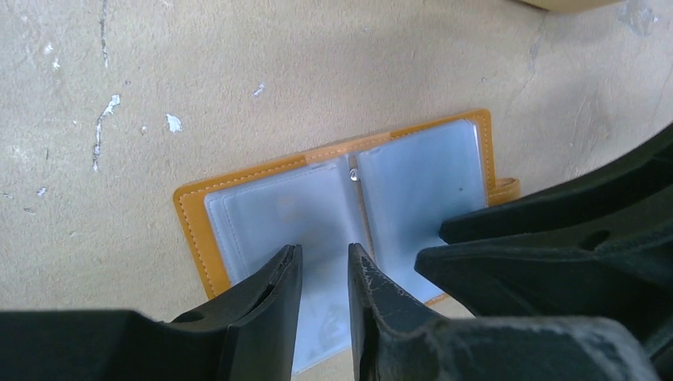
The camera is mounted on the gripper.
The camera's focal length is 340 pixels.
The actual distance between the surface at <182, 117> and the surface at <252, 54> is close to 3.8 cm.
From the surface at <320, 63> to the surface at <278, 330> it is 11.1 cm.
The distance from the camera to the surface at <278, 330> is 8.9 cm.
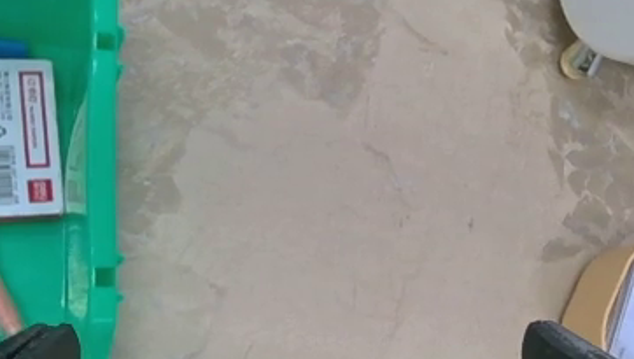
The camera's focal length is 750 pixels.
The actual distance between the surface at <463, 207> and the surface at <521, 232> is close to 4.2 cm.
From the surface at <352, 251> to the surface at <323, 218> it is 2.4 cm.
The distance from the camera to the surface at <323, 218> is 39.6 cm.
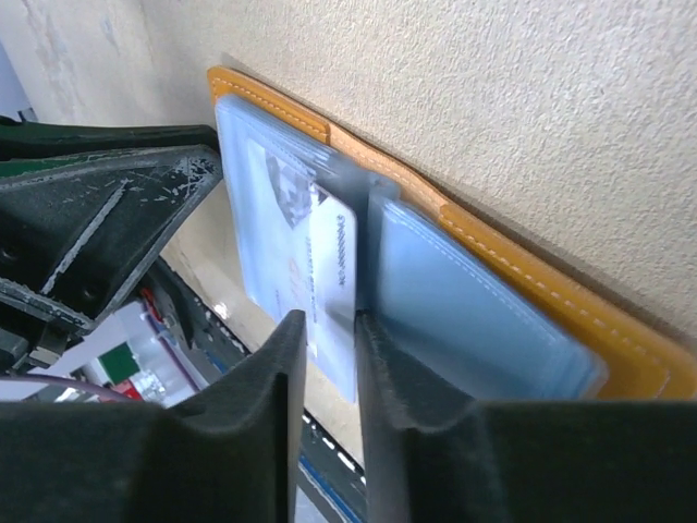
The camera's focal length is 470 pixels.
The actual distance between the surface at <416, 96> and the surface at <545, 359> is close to 6.3 cm.
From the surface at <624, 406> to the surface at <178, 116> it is 21.9 cm.
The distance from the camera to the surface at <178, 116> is 21.4 cm.
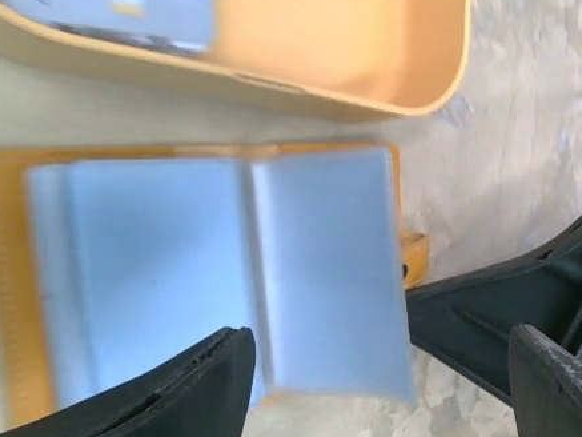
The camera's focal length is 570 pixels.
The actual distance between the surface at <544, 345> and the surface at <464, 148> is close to 20.1 cm.
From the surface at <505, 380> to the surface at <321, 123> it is 13.6 cm.
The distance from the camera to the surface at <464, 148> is 30.1 cm.
